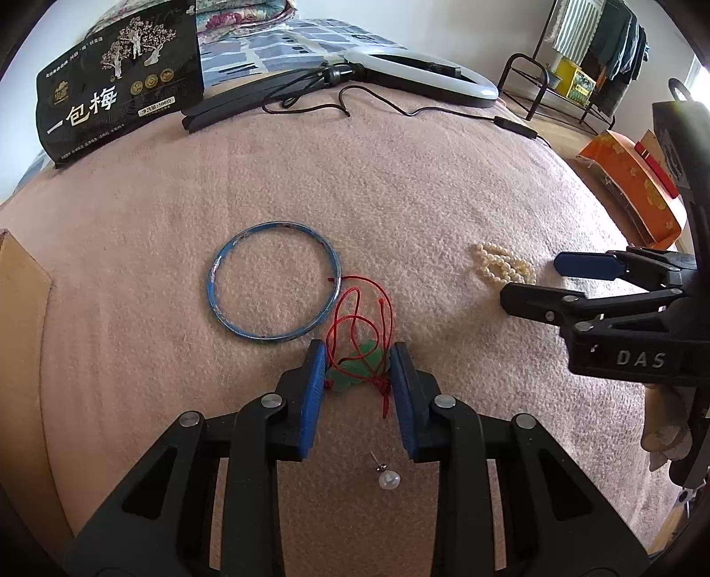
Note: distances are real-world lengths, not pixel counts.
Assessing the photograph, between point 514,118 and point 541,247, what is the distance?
0.981ft

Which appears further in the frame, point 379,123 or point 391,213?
point 379,123

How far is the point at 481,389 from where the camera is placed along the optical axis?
0.12 m

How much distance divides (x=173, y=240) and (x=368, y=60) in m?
0.33

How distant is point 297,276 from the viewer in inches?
5.41

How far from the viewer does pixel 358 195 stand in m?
0.17

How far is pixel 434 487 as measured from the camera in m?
0.09

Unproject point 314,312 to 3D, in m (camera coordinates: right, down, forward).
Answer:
(-0.020, 0.016, 0.129)

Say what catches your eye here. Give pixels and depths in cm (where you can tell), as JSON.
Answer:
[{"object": "cardboard box", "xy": [22, 284]}, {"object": "pink blanket", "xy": [400, 178], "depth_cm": 18.7}, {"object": "green pendant", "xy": [357, 365], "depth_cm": 11.8}, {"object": "pearl stud earring", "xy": [387, 477], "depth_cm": 9.1}, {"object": "blue bangle", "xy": [273, 281]}]

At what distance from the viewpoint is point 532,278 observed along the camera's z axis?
0.15 metres

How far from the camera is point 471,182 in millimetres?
198

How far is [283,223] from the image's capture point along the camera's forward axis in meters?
0.15

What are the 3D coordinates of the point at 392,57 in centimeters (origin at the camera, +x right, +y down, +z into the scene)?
(7.0, -41.8, 38.7)

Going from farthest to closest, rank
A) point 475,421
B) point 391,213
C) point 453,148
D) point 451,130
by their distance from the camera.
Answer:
1. point 451,130
2. point 453,148
3. point 391,213
4. point 475,421

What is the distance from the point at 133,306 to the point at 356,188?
0.16 m

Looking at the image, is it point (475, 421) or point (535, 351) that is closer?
point (475, 421)

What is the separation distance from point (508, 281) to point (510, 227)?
53 millimetres

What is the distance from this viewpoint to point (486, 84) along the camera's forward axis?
33.2 centimetres
